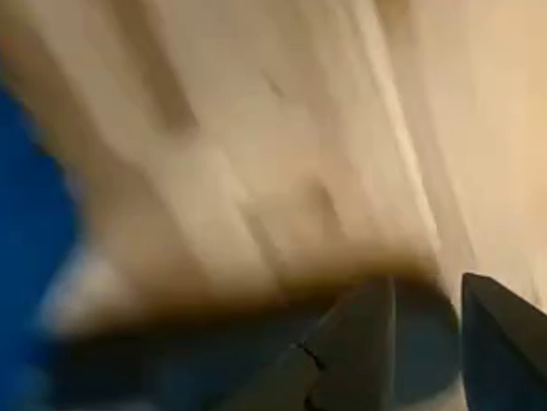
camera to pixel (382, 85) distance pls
10.6 inches
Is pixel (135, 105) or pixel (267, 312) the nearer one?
Pixel (135, 105)
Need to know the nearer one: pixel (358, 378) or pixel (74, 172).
Pixel (358, 378)
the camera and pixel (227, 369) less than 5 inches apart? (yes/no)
No
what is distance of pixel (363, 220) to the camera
11.8 inches
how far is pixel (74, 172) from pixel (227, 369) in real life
4.9 inches
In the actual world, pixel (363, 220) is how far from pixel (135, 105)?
4.7 inches
